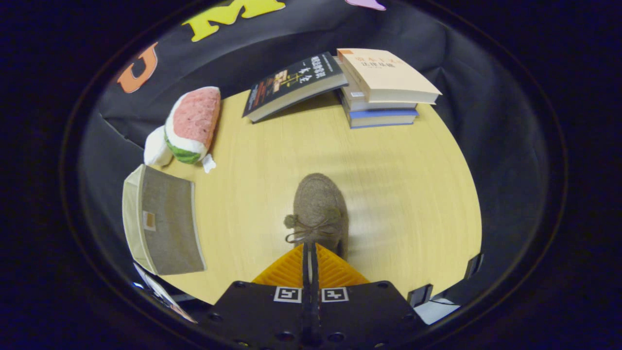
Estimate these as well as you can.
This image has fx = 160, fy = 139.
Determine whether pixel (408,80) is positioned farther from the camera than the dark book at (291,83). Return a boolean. False
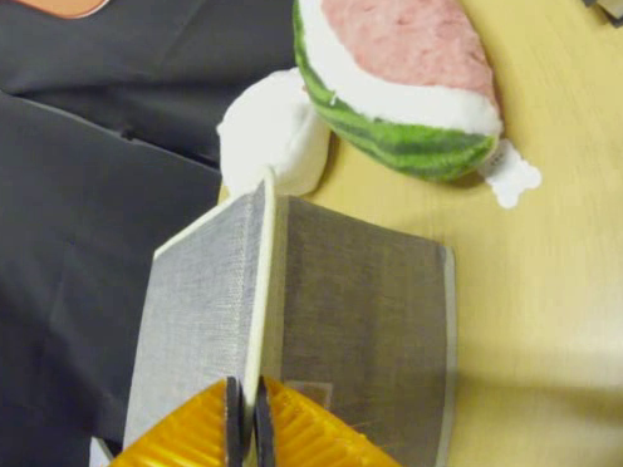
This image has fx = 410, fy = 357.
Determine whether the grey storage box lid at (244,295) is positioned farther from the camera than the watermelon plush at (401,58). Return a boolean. False
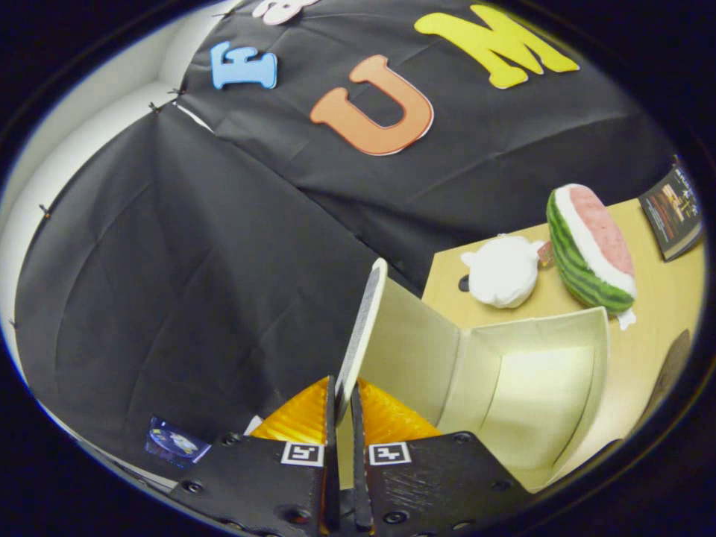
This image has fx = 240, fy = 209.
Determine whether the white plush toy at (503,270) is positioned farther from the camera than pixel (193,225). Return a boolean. False
